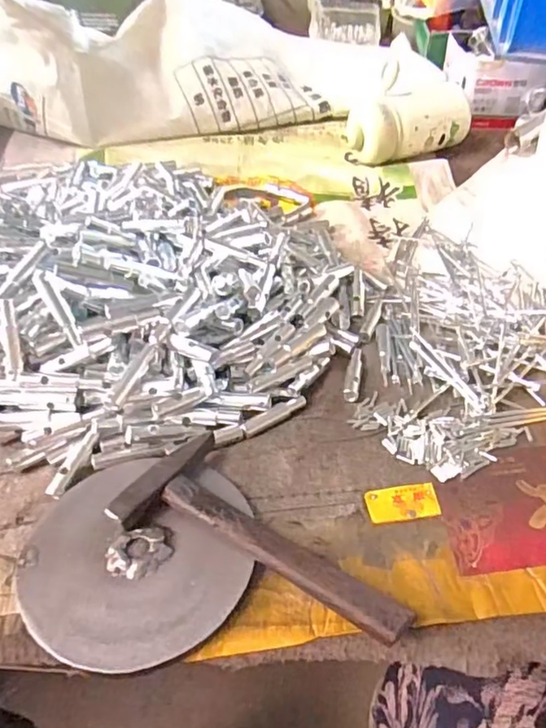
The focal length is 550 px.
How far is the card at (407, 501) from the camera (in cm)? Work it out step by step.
Edges: (366, 509), (437, 497)
Actual span ≈ 4.6 cm
Span in the image = √((437 − 366)² + (509 − 497)²) = 72 px
Distance from the camera = focal length × actual span / span in the image = 550 × 4.6 / 72 = 35.1 cm
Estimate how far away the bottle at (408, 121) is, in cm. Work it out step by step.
Edges: (345, 137), (471, 110)
Actual span ≈ 14.8 cm
Span in the image = √((471 − 345)² + (137 − 110)²) = 129 px
Distance from the camera = focal length × actual span / span in the image = 550 × 14.8 / 129 = 63.1 cm
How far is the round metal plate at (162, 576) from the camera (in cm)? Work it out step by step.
Edges: (46, 653), (188, 514)
Actual span ≈ 11.2 cm
Span in the image = √((188 − 46)² + (653 − 514)²) = 199 px
Distance from the camera = focal length × actual span / span in the image = 550 × 11.2 / 199 = 31.0 cm
